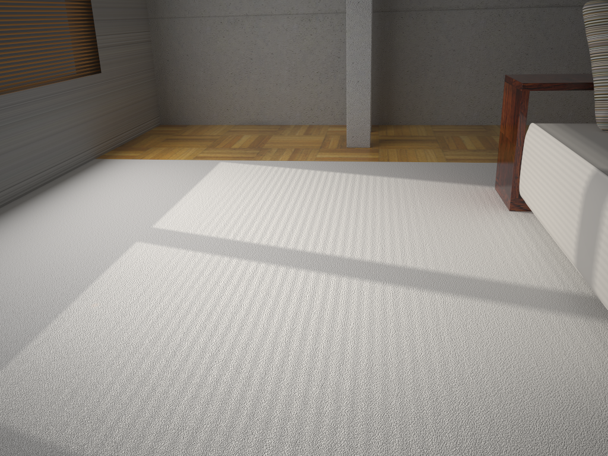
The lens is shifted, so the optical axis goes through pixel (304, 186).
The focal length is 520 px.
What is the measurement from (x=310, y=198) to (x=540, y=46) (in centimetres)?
304

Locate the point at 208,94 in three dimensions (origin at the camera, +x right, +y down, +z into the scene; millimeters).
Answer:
(-998, -956, 5461)

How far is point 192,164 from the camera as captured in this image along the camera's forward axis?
13.4 feet

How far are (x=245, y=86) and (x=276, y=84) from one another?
1.08 feet

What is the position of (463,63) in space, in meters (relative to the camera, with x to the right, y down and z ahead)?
(1.53, -1.17, 5.03)

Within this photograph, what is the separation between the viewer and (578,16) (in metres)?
4.77

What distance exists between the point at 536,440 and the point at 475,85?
417cm

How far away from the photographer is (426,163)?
3.93m

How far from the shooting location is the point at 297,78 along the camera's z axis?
5.28m

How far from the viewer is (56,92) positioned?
379cm

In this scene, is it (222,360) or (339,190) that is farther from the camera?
(339,190)

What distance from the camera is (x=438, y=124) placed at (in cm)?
524

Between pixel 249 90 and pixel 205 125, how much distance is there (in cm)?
61

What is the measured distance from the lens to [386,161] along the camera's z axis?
403 centimetres

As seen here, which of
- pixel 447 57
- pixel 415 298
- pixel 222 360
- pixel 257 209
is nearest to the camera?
pixel 222 360

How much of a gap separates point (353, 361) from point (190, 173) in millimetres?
2437

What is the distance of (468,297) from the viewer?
209 cm

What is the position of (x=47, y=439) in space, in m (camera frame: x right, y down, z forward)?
(-0.71, 0.70, 1.44)

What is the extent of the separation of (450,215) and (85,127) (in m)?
2.92

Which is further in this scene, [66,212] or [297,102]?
[297,102]

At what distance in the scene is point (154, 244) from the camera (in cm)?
266

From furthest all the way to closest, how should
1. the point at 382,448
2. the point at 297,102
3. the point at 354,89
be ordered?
the point at 297,102 → the point at 354,89 → the point at 382,448

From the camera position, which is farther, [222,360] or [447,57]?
[447,57]
